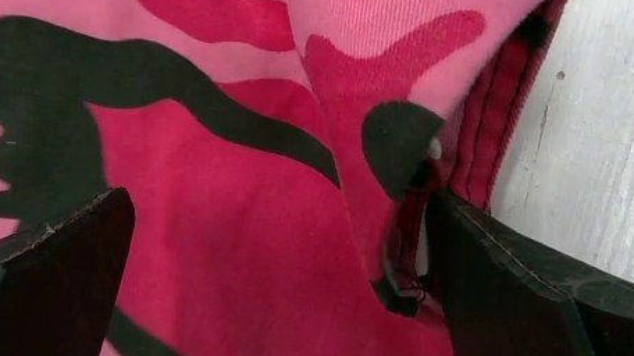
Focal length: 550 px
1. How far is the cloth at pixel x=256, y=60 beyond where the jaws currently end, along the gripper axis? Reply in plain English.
Measured along the approach axis, the fingertips are short of the cloth at pixel x=256, y=60 by 0.049 metres.
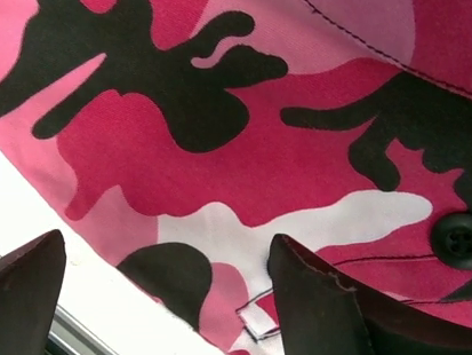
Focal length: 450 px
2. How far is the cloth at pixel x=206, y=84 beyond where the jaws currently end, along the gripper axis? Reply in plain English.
Measured along the approach axis, the fingertips are short of the cloth at pixel x=206, y=84 by 0.057 metres.
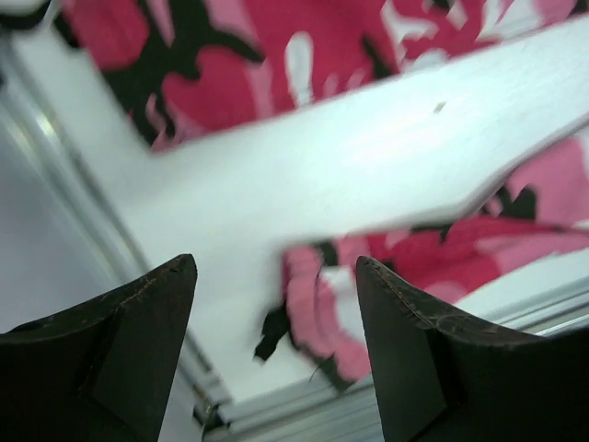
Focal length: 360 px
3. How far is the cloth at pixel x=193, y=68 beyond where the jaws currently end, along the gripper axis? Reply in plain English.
Measured along the approach axis, the fingertips are short of the cloth at pixel x=193, y=68 by 0.144 metres.
